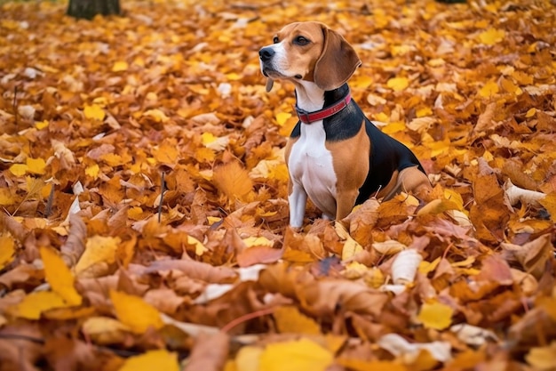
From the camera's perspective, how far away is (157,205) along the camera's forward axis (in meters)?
3.58

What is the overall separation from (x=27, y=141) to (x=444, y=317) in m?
3.92

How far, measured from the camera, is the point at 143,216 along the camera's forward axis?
3.38 meters

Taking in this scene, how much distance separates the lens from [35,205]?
11.3ft

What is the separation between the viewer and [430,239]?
8.70ft

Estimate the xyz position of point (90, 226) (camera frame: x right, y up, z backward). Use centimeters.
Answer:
(-85, -19, -255)

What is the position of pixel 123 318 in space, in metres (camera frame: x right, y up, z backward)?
(-0.52, -0.44, -1.88)

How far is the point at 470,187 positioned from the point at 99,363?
8.60 ft

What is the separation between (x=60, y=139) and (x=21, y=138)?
31cm

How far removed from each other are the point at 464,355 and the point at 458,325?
298 mm

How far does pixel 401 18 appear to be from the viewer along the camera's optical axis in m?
7.89

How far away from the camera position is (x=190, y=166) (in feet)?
14.0

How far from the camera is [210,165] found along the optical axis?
4367mm

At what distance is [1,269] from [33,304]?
44 centimetres

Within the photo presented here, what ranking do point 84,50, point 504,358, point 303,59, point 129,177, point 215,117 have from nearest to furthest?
point 504,358, point 303,59, point 129,177, point 215,117, point 84,50

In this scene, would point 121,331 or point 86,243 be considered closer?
point 121,331

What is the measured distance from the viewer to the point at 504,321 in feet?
6.55

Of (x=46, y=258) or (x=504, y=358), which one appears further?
(x=46, y=258)

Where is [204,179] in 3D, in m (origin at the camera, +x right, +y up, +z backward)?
(-0.51, 0.04, -3.94)

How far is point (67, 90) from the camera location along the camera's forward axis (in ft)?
20.2

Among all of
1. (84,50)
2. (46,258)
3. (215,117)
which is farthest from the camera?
(84,50)

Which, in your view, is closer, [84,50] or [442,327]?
[442,327]

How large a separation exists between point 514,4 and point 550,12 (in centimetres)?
51
